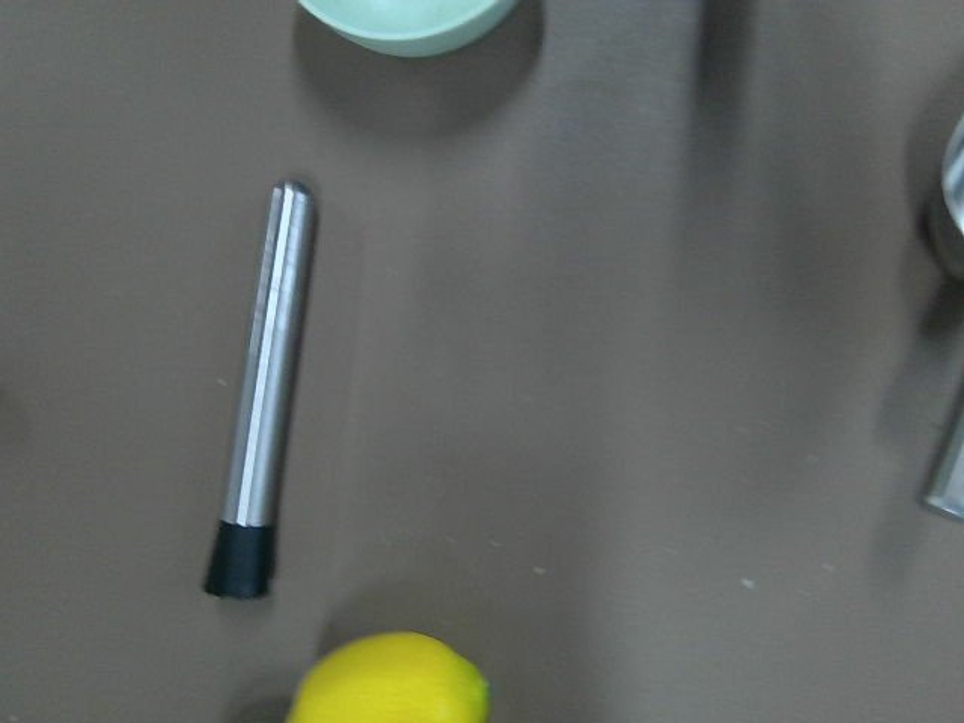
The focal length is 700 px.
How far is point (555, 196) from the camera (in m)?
0.35
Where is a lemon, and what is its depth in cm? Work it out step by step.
Location: (389, 677)
Edges: (306, 677), (481, 677)
Apparent size = 481 − 306 = 175 px
Actual size ≈ 7.7 cm
Distance = focal length × actual size / apparent size = 700 × 7.7 / 175 = 30.8 cm
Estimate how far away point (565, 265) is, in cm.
34.8
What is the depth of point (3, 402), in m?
0.39
